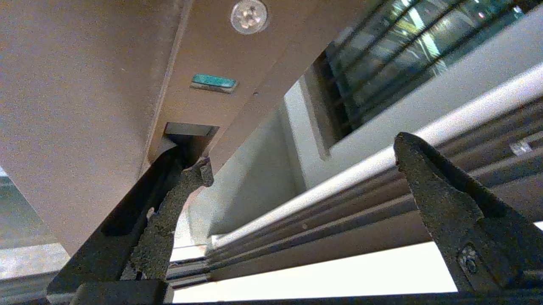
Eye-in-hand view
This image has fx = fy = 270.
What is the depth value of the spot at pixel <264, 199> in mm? 1322mm
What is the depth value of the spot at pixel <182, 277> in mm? 1023mm
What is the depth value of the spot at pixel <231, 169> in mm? 1275mm
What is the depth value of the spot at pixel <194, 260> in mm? 1073mm
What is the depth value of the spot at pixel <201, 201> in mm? 1172mm
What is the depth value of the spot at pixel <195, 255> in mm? 1088mm
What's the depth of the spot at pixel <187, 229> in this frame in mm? 1114mm
